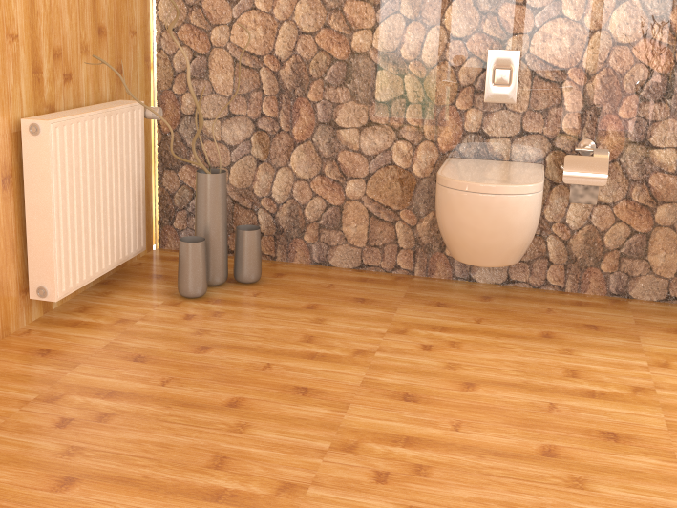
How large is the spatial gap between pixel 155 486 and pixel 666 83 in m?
2.30

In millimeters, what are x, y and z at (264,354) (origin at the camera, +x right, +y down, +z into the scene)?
(-235, 317, 2674)

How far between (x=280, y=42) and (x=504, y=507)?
2126 mm

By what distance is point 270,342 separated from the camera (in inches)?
109

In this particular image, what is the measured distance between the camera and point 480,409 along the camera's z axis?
2380 mm

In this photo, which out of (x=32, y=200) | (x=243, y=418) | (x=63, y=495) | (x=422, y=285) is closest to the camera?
(x=63, y=495)

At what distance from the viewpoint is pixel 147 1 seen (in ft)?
11.3

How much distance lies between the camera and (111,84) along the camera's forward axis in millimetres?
3214

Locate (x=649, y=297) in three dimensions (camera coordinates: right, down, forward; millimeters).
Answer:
(1191, 164, 3326)

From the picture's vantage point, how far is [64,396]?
232 centimetres

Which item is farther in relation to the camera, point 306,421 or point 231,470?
point 306,421

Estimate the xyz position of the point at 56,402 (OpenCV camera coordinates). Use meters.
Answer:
(-0.77, 0.40, 2.29)

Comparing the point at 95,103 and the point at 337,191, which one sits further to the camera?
the point at 337,191

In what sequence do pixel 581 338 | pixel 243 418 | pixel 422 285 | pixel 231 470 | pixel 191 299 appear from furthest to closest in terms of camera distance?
pixel 422 285, pixel 191 299, pixel 581 338, pixel 243 418, pixel 231 470

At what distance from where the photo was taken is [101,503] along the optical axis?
1.84m

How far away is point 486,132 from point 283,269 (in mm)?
1001

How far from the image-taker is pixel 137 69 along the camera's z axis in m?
3.42

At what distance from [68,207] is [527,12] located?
71.0 inches

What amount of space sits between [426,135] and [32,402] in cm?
182

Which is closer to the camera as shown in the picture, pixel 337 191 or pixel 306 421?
pixel 306 421

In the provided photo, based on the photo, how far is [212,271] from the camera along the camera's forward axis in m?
3.26

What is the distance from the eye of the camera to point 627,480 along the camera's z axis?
80.9 inches

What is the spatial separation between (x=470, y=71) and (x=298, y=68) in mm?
684
